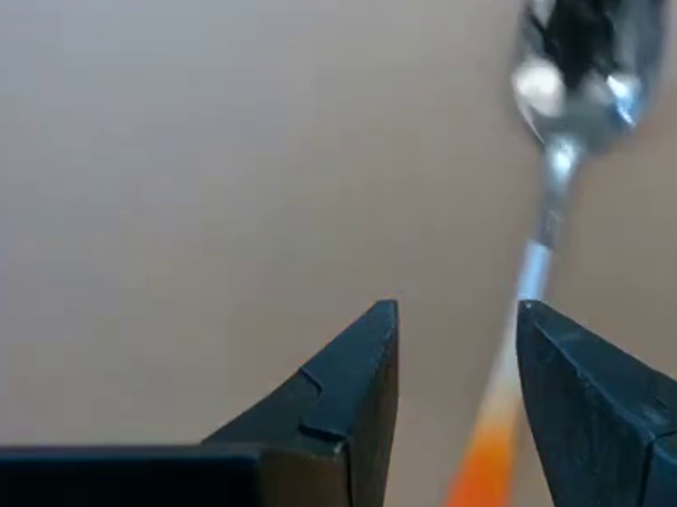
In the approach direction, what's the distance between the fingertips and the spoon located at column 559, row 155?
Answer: 55 mm.
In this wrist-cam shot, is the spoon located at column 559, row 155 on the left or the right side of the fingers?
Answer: Right.
